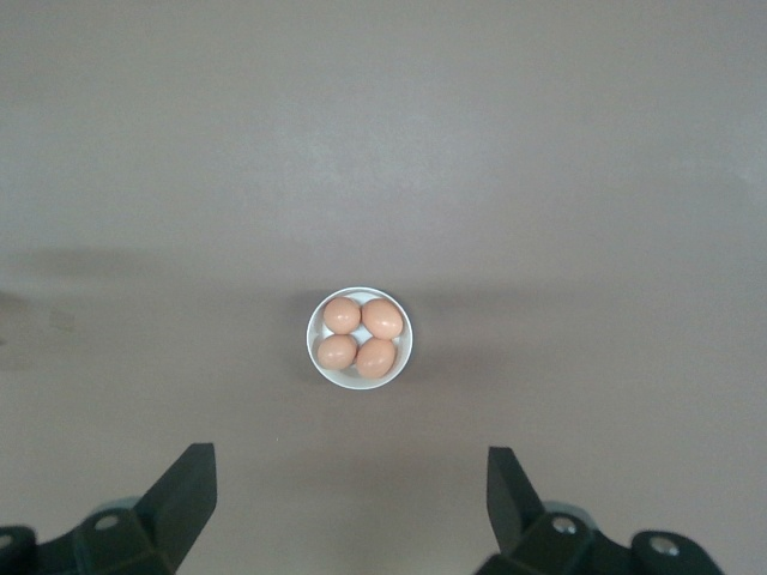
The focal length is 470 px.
How far must you still advance to be level with the bowl at pixel (x=361, y=337) (inches)?

The bowl at pixel (x=361, y=337): 15.2 inches.

Gripper aimed at the bowl at pixel (x=361, y=337), within 0.8 inches?

Nope.

